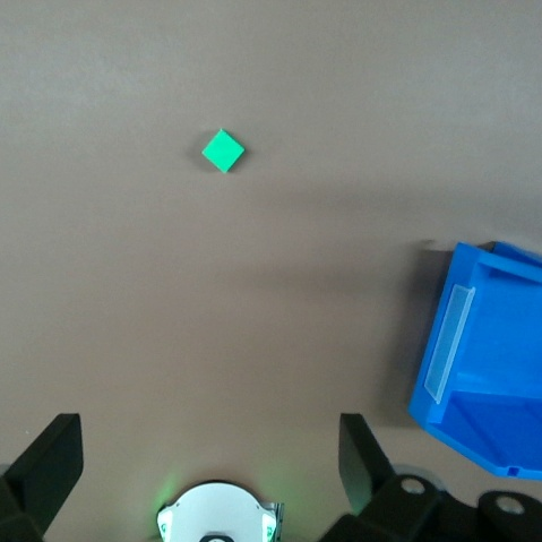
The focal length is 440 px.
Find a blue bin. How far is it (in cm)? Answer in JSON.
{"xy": [505, 390], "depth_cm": 62.7}
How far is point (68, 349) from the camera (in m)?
0.60
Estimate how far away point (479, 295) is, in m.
0.51
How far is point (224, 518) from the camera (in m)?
0.66
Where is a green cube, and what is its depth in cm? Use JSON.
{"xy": [224, 149], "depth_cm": 47.9}
